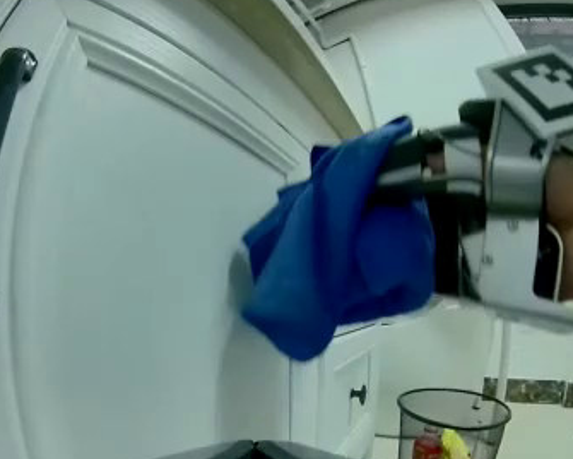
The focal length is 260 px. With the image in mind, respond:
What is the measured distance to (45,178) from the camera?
0.086 meters

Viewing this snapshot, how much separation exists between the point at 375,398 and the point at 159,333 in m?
0.538

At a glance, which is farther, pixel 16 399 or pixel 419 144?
pixel 419 144

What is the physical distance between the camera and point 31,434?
47 millimetres

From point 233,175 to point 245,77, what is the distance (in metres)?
0.106

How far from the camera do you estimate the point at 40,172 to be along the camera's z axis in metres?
0.084

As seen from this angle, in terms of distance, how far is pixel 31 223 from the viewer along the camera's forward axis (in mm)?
77

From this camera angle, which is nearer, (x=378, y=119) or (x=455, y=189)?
(x=455, y=189)

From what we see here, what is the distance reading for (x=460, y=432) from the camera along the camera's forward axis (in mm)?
324

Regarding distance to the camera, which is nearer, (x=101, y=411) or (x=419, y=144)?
(x=101, y=411)

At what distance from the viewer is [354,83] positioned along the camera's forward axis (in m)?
1.741

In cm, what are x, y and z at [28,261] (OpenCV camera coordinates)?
(-9.9, 0.5, 7.2)

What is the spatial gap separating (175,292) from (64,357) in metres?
0.068

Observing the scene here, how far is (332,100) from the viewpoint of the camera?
37.4cm

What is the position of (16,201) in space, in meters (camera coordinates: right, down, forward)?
(-0.103, -0.020, 0.073)

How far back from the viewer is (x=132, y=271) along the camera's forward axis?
0.371ft

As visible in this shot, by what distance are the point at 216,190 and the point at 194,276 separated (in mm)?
65
